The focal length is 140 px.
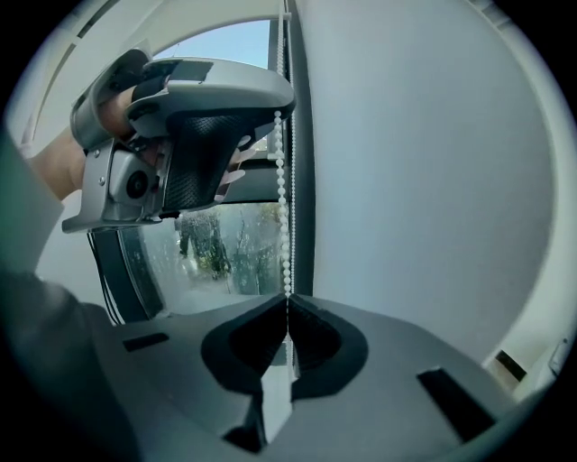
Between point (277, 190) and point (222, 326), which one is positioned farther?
point (277, 190)

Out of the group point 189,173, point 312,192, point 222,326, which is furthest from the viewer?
point 312,192

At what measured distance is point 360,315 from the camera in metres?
0.065

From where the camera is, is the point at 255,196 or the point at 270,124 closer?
the point at 270,124

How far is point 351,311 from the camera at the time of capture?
0.227 ft

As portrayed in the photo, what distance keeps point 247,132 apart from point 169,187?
0.070 m

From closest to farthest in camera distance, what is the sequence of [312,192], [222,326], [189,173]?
1. [222,326]
2. [189,173]
3. [312,192]

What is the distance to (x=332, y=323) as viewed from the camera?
2.40 inches

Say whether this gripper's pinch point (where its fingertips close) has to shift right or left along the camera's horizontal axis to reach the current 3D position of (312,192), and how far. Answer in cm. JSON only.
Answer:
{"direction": "right", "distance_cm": 4.5}

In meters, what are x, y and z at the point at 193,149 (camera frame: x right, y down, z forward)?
(-0.065, -0.054, 0.074)

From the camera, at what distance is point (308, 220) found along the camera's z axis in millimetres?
223

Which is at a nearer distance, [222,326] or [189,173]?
[222,326]

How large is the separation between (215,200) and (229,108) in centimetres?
6.8

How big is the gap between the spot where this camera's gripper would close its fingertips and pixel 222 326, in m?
0.058

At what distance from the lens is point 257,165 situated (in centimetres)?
24.9

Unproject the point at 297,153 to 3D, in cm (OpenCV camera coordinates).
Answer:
(1.4, -12.0, 20.1)

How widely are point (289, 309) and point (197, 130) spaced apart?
0.142 m

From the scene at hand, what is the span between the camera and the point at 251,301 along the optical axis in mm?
86

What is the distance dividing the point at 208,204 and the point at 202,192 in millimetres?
11

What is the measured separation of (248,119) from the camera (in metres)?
0.074

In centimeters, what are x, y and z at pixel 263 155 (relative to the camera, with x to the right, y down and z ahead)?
(-4.7, -13.7, 23.4)

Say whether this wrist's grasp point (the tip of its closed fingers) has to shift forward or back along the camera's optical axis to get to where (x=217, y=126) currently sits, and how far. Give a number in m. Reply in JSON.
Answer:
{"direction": "back", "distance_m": 0.036}

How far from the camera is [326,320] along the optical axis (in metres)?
0.064

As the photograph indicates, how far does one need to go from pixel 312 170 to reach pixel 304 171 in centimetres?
1.3

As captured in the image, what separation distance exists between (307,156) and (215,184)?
0.160 m

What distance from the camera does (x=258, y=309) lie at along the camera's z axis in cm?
7.6

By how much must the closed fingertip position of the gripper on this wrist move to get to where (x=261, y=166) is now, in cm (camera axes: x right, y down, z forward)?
(-4.8, -17.6, 14.4)
